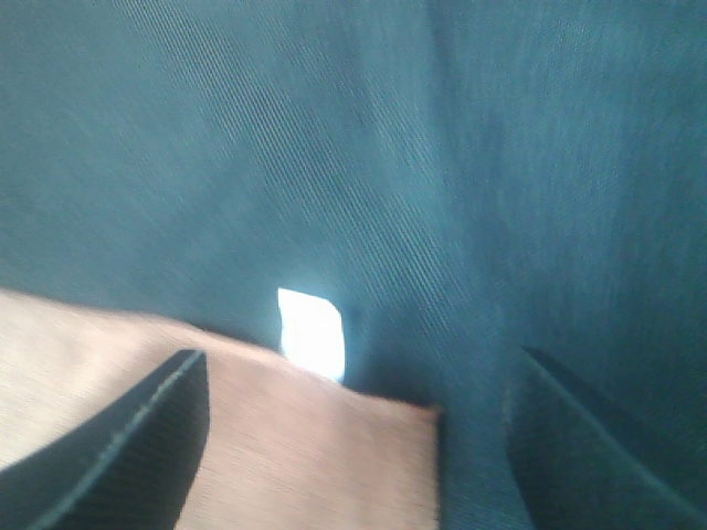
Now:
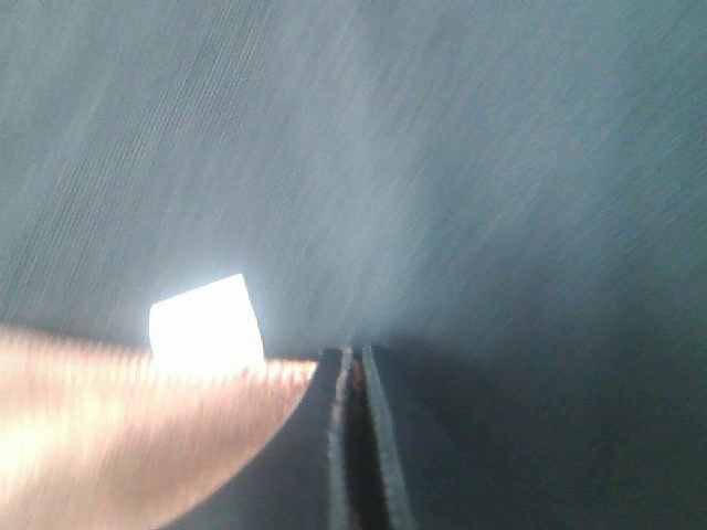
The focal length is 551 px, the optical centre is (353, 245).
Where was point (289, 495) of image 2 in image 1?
on the gripper
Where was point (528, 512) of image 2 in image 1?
on the gripper
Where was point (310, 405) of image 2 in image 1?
on the gripper
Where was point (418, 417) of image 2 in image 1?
on the gripper
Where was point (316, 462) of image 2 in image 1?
on the gripper
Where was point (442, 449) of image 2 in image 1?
on the gripper
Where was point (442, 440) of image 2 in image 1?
on the gripper
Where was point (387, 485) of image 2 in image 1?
on the gripper
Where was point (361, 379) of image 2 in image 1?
on the gripper
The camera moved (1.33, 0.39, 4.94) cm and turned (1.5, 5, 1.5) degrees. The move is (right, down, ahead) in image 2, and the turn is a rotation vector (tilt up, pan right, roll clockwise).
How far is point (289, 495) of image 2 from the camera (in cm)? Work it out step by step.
In image 1: it moves with the camera, so can't triangulate
Depth ≈ 6.5 cm
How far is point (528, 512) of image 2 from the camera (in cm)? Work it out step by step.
In image 1: it moves with the camera, so can't triangulate
Depth ≈ 6.1 cm
